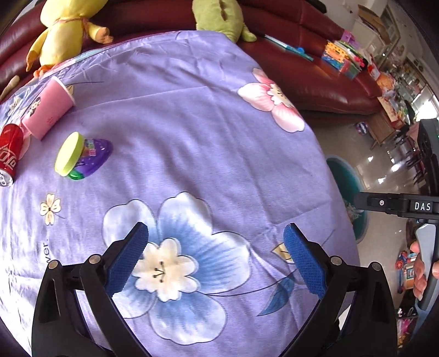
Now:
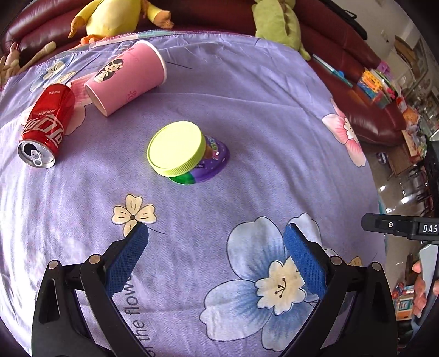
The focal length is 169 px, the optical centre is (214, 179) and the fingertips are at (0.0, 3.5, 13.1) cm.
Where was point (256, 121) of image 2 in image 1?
[145, 113]
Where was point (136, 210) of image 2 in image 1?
[51, 204]
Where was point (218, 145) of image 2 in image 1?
[95, 144]
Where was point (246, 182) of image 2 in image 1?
[123, 170]
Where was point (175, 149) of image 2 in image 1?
[65, 155]
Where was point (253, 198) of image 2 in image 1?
[128, 183]
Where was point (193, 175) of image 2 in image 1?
[80, 172]
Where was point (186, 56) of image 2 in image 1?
[100, 72]
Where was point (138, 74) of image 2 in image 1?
[51, 105]
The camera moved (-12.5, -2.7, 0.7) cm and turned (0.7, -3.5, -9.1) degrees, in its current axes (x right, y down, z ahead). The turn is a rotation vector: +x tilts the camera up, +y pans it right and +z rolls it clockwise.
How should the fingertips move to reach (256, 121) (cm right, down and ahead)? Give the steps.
Same point in image 1: (145, 113)
Lens distortion: too large to triangulate
Depth ≈ 21.1 cm
Right of the camera ≈ 5.6 cm
Down from the camera ≈ -7.6 cm
Offset = (right, down, depth) − fingertips = (5.6, -7.6, 21.1) − (0.0, 3.5, 13.1) = (5.6, -11.1, 8.0) cm
Between the fingers? no
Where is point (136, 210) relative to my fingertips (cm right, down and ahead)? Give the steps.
Same point in image 1: (51, 204)
Lens distortion: too large to triangulate
Depth ≈ 13.7 cm
Right of the camera ≈ -6.9 cm
Down from the camera ≈ 2.8 cm
Offset = (right, down, depth) − fingertips = (-6.9, 2.8, 13.7) − (0.0, 3.5, 13.1) = (-6.9, -0.7, 0.6) cm
Between the fingers? no
